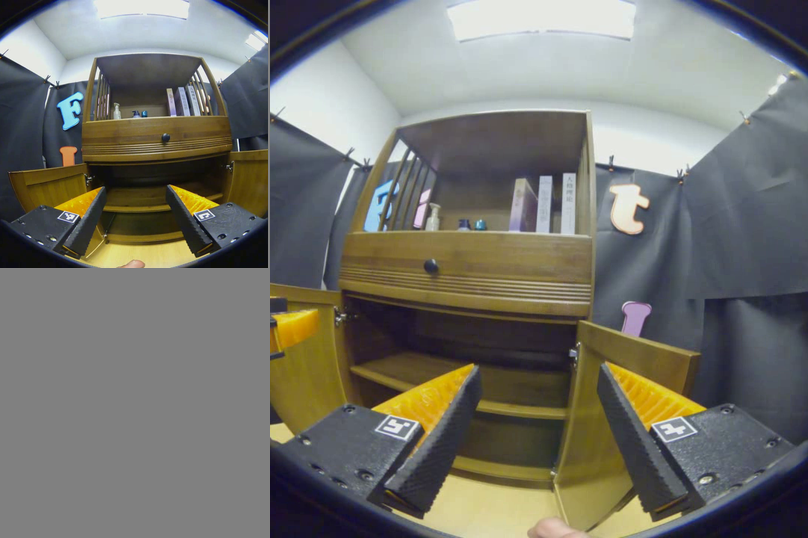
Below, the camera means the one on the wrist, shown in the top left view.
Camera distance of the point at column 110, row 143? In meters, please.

The depth is 0.355 meters.

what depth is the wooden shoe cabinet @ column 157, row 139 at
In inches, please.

About 13.8 inches.

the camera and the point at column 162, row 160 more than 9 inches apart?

Yes

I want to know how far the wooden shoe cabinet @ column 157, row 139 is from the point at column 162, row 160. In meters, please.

Roughly 0.070 meters in a straight line.

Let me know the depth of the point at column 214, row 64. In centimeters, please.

It's 126.0 centimeters away.

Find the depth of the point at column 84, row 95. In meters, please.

It's roughly 0.876 meters from the lens.

